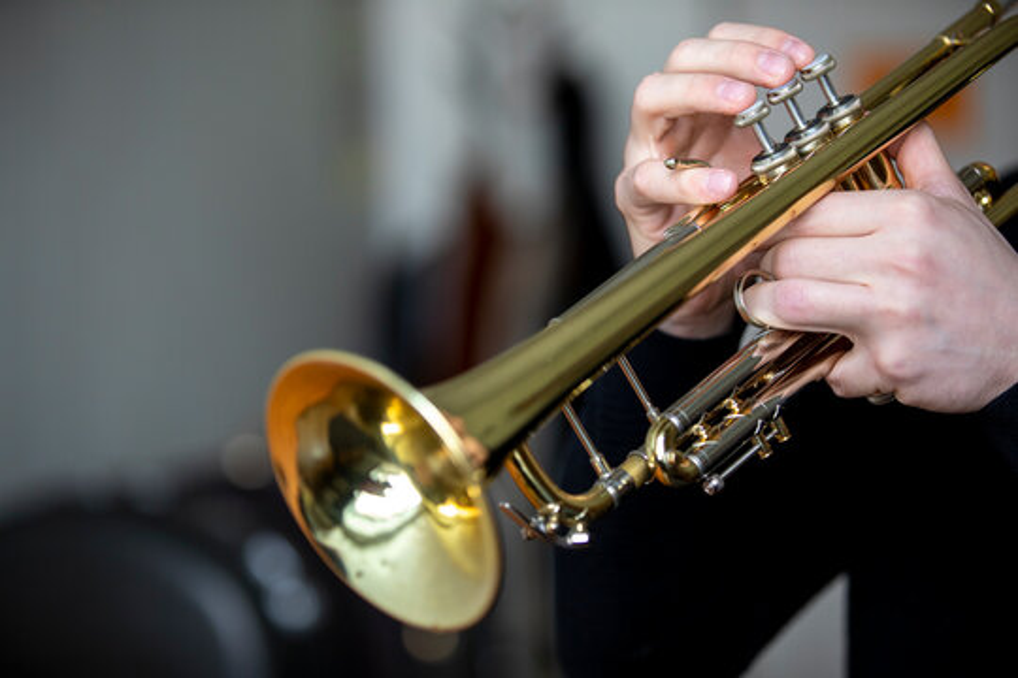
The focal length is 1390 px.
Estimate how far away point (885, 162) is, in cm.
54.2
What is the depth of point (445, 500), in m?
0.514
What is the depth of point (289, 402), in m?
0.518
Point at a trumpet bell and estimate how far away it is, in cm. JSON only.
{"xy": [383, 488], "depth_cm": 53.4}
